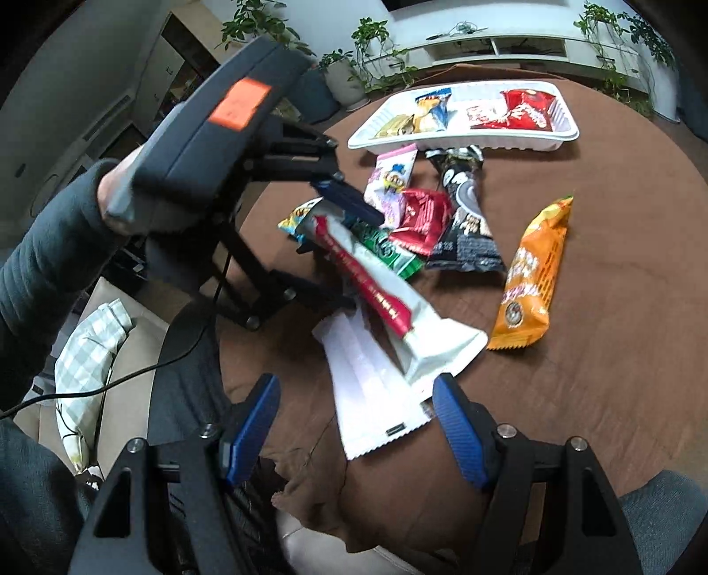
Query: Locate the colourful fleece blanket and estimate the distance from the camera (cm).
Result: I can't spot any colourful fleece blanket.
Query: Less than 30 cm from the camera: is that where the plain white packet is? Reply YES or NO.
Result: YES
